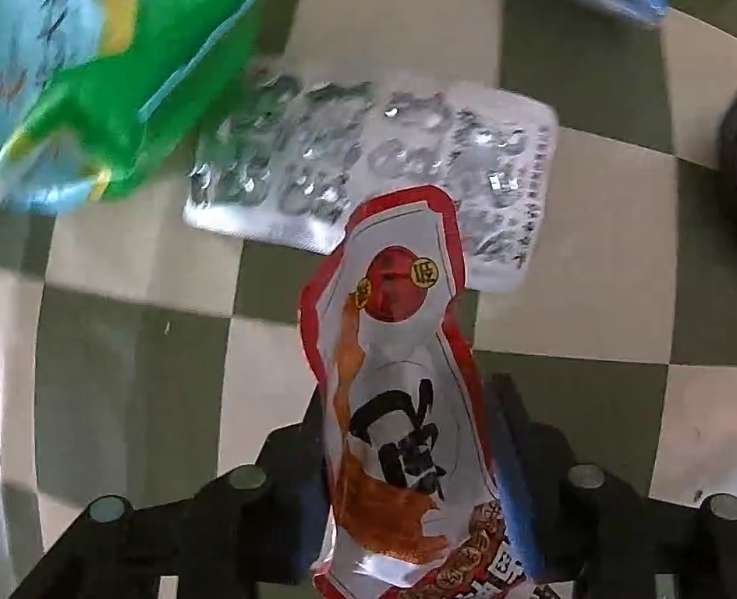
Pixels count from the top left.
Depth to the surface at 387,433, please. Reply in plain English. It's 9.8cm away.
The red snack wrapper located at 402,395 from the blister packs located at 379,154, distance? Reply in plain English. ~8.5cm
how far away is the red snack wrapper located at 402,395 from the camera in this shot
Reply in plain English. Maybe 9.9cm.
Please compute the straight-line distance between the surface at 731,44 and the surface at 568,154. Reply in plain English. roughly 12.9cm
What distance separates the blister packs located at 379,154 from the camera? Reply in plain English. 15.0cm.
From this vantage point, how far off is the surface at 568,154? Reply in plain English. Depth: 15.3cm.
